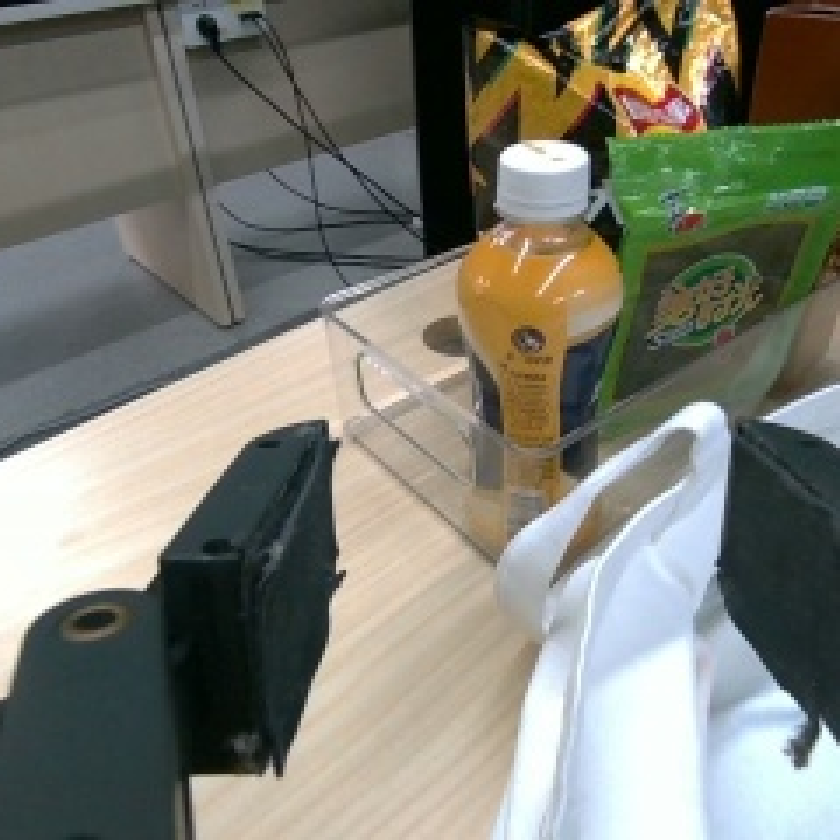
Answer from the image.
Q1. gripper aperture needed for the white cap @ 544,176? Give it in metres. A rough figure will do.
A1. 0.03 m

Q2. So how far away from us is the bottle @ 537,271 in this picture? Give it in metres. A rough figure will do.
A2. 0.25 m

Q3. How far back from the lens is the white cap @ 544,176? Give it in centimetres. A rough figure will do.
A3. 24 cm

